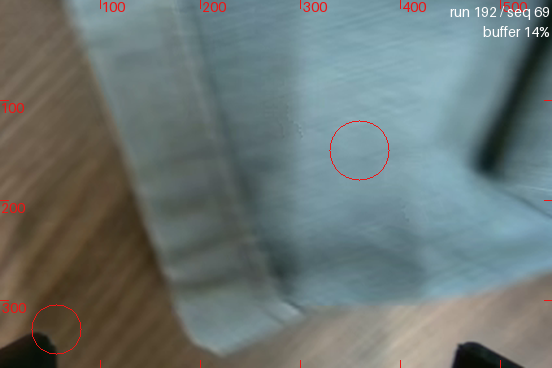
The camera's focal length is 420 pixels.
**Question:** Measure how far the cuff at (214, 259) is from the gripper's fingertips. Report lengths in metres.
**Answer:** 0.080

